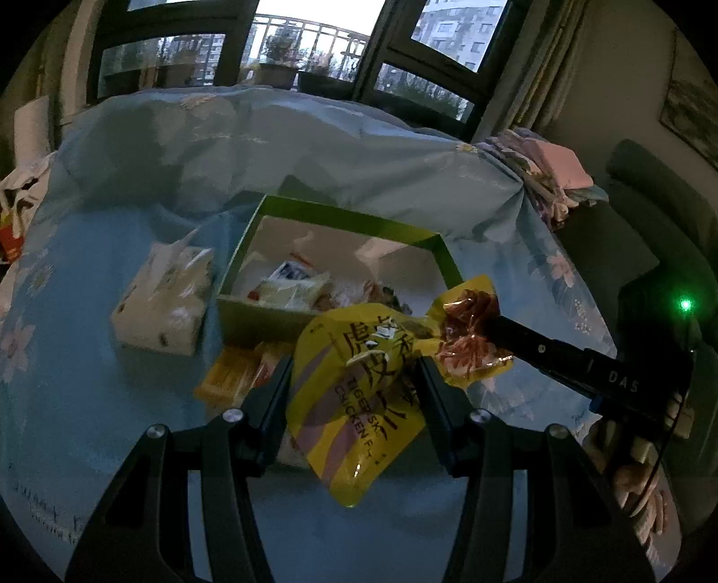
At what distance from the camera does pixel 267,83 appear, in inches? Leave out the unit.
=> 33.9
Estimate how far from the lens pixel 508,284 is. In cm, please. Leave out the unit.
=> 50.8
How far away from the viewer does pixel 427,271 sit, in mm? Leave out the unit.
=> 410
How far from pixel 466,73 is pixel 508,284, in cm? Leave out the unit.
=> 118.2
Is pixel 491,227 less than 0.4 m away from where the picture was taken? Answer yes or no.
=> no
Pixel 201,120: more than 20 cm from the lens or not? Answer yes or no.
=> yes
